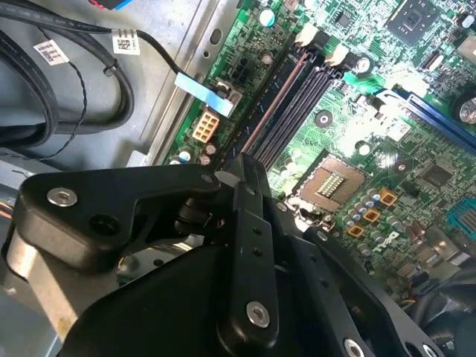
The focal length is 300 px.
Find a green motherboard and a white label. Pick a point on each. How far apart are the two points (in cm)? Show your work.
Green motherboard: pixel (352, 154), depth ≈ 21.0 cm
White label: pixel (48, 50), depth ≈ 17.0 cm
Gap in the image plane ≈ 20.1 cm
Depth gap = 21.0 - 17.0 = 4.0 cm
Total distance = sqrt(gap in the image plane^2 + depth gap^2) = sqrt(20.1^2 + 4.0^2) = 20.5 cm
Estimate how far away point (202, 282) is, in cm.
7.3
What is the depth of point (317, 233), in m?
0.12
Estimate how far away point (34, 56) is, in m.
0.18
